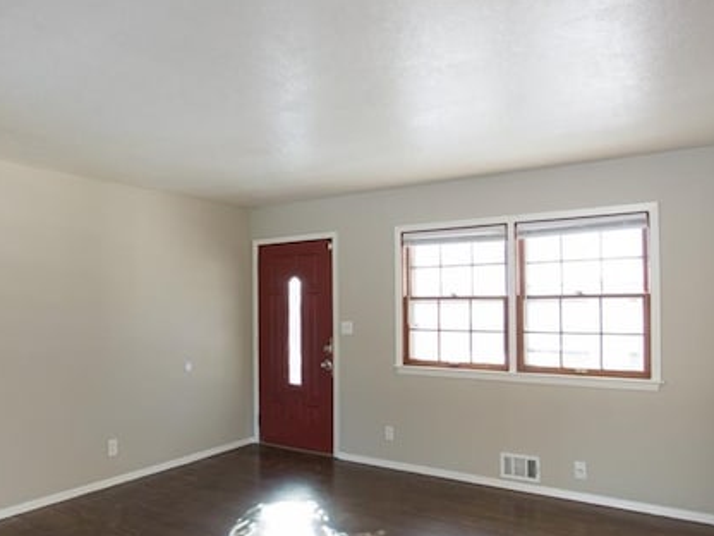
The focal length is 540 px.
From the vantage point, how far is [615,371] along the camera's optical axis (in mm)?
4153

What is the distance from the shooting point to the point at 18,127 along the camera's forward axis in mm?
3118

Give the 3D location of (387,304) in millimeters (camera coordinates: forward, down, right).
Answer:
(5120, 357, 272)

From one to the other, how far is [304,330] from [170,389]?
4.82ft

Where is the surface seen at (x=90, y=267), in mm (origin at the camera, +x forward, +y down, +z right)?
(4363, -5, -2229)

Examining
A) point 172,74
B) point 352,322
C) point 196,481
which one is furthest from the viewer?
point 352,322

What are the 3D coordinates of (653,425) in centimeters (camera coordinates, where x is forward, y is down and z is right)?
(394, 113, 210)

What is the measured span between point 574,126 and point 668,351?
1777mm

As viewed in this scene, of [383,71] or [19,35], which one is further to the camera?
[383,71]

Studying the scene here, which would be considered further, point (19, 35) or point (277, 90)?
point (277, 90)

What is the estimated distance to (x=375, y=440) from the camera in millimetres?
5083

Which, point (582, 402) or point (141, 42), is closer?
point (141, 42)

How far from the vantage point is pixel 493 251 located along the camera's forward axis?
4.72 m

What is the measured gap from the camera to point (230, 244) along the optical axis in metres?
5.76

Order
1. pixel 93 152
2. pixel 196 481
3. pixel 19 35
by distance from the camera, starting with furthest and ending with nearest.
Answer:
pixel 196 481, pixel 93 152, pixel 19 35

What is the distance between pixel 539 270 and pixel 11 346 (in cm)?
412

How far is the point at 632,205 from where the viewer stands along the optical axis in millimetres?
4120

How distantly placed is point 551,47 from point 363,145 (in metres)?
1.55

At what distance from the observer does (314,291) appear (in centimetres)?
556

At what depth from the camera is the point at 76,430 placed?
4148 mm

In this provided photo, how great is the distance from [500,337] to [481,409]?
2.07 ft

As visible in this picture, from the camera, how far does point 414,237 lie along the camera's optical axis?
5046 millimetres

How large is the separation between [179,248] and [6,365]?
6.20 feet
